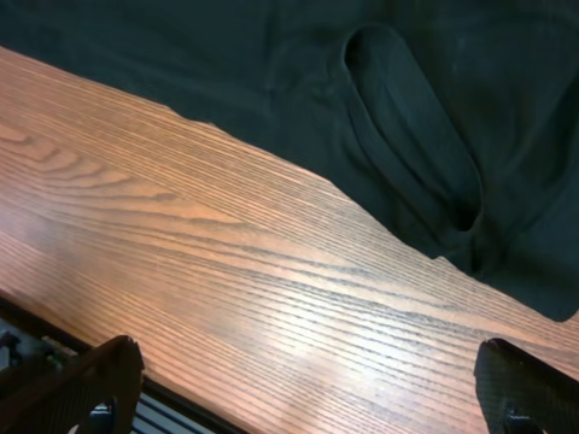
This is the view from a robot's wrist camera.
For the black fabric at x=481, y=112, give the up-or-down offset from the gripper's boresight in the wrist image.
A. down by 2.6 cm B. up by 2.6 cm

B.

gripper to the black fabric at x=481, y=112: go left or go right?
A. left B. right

B.

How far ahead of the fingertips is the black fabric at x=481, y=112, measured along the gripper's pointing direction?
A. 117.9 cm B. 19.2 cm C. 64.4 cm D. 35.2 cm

B.

